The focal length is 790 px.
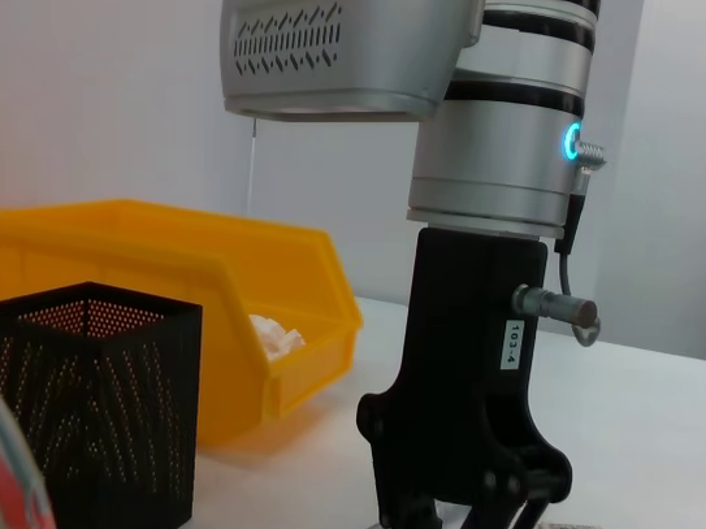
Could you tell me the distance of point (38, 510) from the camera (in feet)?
0.503

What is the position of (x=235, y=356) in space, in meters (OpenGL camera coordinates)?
(-0.066, -0.053, -0.447)

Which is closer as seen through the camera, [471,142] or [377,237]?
[471,142]

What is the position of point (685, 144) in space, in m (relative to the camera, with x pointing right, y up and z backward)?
(0.948, 0.341, -2.309)

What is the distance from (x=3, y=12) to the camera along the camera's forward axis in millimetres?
560

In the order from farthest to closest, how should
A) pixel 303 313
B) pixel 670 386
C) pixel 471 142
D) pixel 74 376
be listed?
pixel 670 386
pixel 303 313
pixel 74 376
pixel 471 142

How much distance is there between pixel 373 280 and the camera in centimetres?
90.8

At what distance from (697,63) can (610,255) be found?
589 mm

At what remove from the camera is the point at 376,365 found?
66.4 centimetres

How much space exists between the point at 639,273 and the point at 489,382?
2.292 metres

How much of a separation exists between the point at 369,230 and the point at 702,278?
175.2 cm

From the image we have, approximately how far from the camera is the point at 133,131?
2.352ft

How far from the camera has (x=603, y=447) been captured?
21.33 inches

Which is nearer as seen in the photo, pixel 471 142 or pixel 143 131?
pixel 471 142

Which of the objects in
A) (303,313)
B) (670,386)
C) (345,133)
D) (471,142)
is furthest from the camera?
(345,133)

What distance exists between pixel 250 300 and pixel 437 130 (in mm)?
355

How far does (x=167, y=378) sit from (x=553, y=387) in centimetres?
39.2

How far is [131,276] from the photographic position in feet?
1.541

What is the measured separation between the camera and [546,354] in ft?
2.465

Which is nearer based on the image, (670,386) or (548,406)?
(548,406)

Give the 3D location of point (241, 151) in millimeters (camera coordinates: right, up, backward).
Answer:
(-128, 130, -908)

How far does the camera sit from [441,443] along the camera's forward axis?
0.263 metres

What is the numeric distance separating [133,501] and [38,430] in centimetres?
5.2
